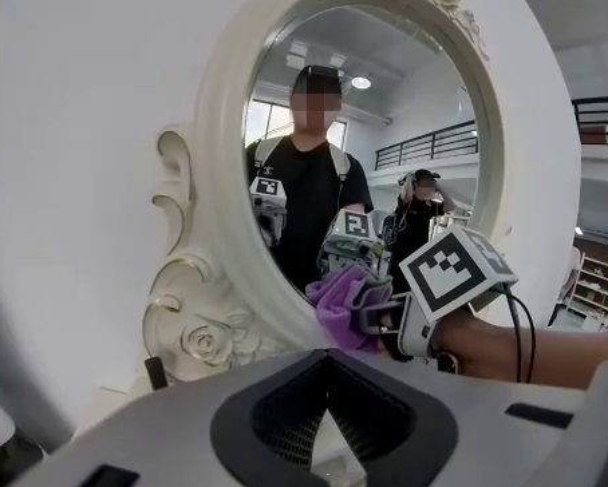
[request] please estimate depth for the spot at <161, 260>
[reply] 19.7 cm
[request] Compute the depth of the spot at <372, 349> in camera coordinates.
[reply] 24.0 cm
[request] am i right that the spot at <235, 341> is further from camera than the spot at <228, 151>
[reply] yes
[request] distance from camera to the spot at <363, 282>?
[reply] 25.4 cm
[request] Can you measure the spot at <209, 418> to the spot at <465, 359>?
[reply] 19.0 cm
